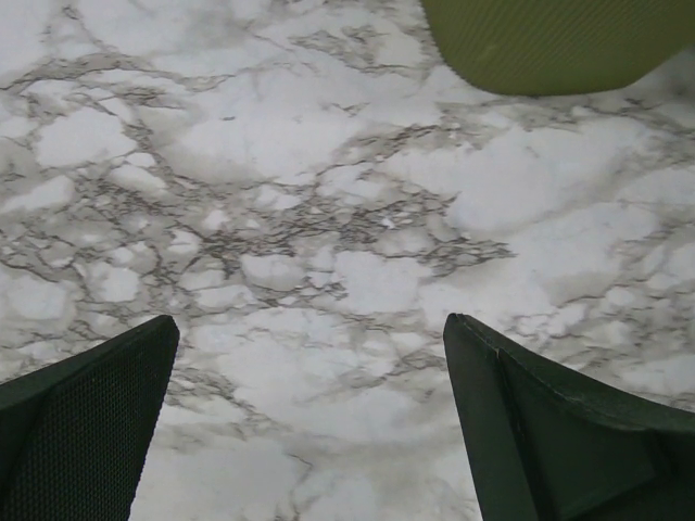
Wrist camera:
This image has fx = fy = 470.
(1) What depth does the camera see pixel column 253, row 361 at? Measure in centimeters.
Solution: Roughly 27.7cm.
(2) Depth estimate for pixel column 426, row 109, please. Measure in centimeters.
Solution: Roughly 34.6cm.
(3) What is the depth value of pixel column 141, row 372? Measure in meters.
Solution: Roughly 0.118m.
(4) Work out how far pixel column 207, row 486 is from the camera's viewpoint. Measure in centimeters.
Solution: Roughly 25.5cm.
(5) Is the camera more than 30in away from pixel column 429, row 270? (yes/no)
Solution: No.
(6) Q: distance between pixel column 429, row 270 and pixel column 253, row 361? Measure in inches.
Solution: Roughly 5.0in.
